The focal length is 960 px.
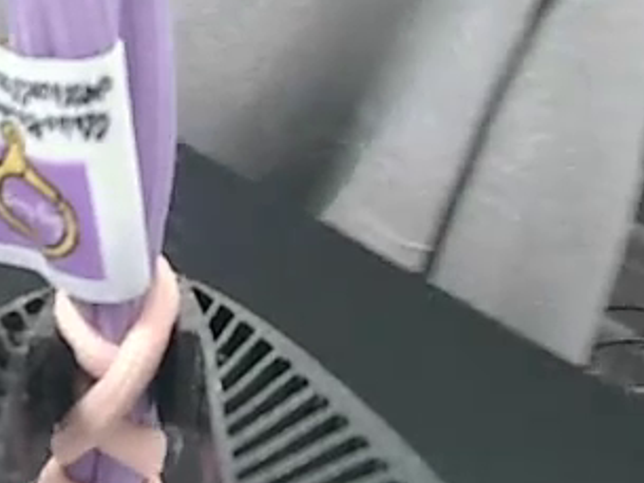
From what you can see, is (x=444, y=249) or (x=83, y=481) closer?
(x=83, y=481)

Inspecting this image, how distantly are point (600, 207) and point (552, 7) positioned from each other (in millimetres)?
128

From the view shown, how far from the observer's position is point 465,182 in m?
0.63

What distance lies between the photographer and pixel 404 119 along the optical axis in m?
0.60

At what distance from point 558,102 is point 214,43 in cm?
21.4

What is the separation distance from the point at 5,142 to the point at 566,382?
45.3 cm

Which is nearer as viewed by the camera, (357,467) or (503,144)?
(357,467)

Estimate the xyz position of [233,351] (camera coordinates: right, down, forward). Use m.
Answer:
(-0.011, 0.014, 0.120)

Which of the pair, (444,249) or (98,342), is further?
(444,249)

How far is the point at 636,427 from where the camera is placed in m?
0.52

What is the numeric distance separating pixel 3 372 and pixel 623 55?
1.634 ft

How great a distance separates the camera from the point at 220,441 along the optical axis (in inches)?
4.16

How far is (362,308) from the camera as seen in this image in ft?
1.73

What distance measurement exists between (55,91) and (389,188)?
0.52 meters

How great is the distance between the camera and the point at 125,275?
12.6 cm

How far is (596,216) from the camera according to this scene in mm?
606

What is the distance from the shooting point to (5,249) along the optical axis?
0.395 ft

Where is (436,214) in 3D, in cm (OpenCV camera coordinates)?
(7.2, -1.8, 63.1)

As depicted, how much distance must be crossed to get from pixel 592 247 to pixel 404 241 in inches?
4.34

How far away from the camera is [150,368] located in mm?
131

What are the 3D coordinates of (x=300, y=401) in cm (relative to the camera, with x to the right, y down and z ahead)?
(-0.3, 1.8, 11.2)
